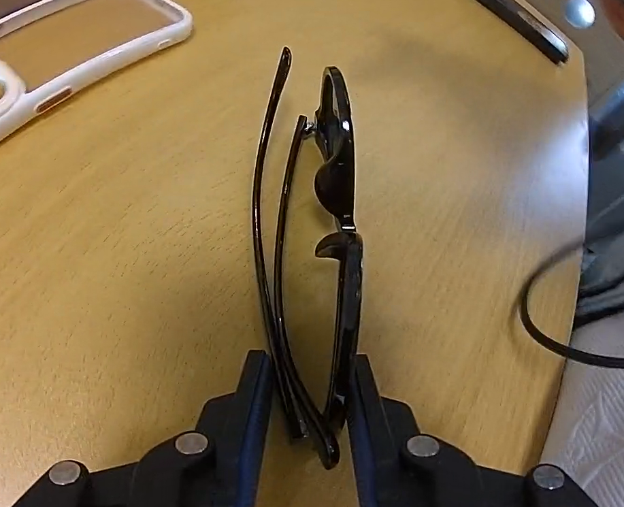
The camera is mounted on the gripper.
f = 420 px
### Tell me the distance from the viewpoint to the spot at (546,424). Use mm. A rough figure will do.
approx. 160 mm

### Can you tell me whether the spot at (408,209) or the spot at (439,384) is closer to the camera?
the spot at (439,384)

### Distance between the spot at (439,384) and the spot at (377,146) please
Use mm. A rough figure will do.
approx. 115 mm

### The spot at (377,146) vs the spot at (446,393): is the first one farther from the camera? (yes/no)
yes

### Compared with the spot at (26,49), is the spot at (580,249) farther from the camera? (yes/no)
yes

